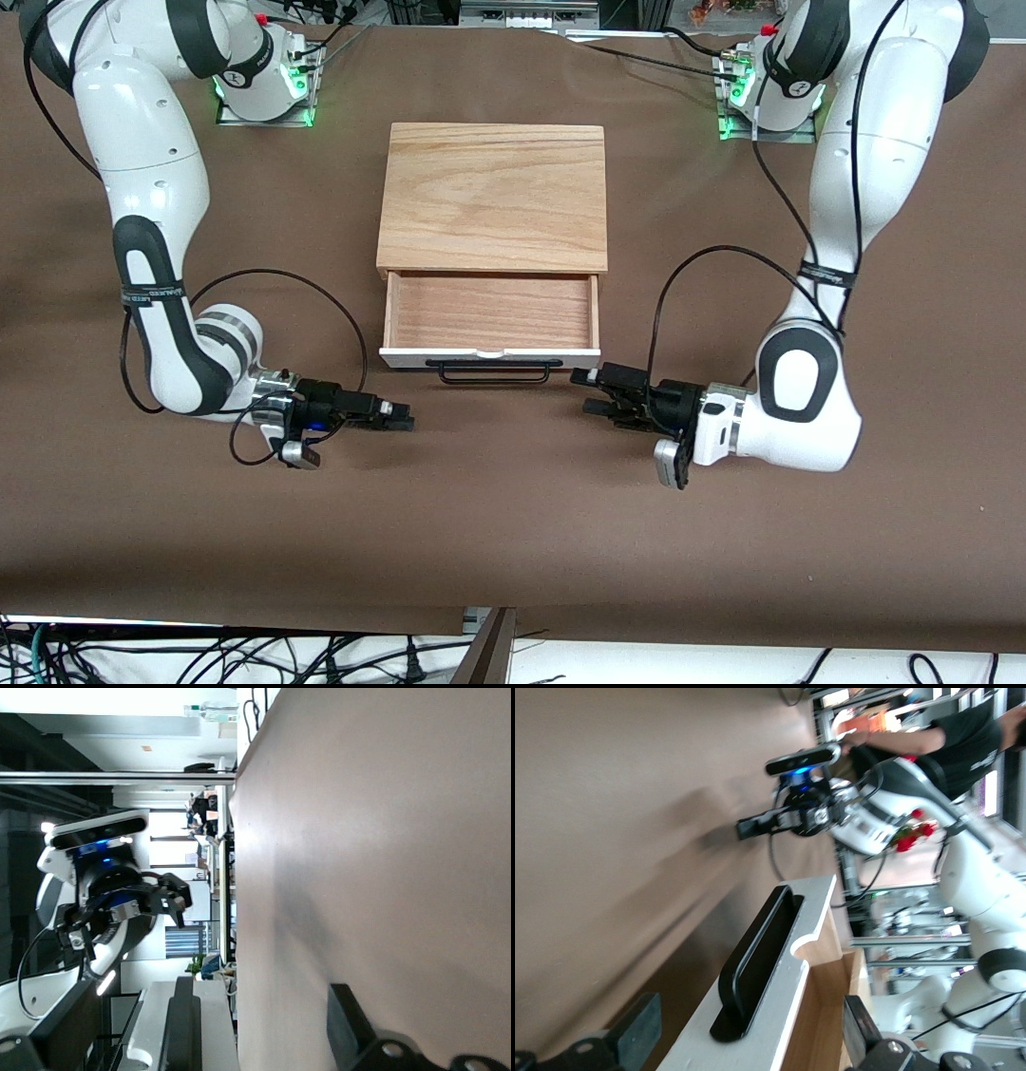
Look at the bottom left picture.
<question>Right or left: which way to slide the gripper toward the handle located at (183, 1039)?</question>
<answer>Easy: left.</answer>
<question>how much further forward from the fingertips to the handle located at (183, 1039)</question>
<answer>Estimated 28 millimetres.</answer>
